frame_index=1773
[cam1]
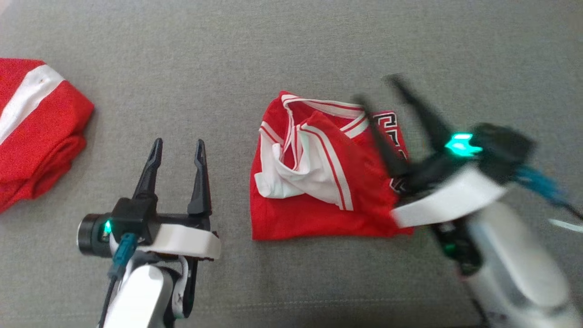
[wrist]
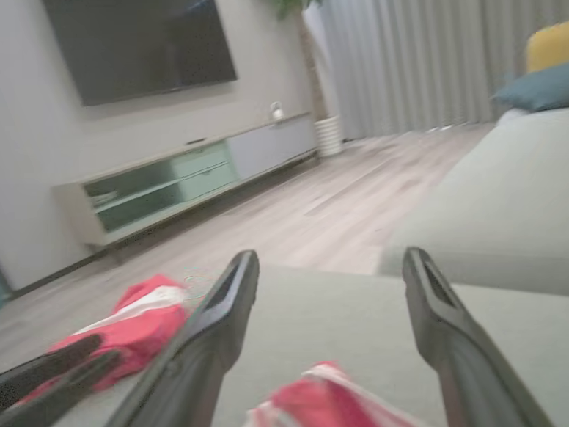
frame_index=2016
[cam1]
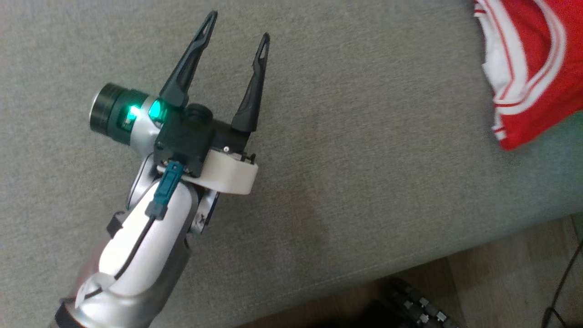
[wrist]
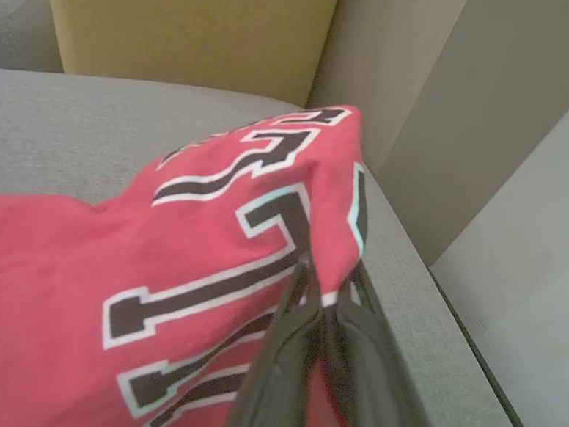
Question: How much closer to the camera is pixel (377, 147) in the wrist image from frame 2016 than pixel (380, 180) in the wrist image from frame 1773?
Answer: 1.9 m

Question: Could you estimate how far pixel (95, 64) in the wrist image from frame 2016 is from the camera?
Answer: 0.4 m

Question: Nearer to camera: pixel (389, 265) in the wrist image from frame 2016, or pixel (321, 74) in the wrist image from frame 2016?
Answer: pixel (389, 265) in the wrist image from frame 2016

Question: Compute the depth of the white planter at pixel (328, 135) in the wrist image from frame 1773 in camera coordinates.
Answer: 3.5 m

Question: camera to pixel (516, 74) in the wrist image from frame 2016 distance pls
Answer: 0.3 m

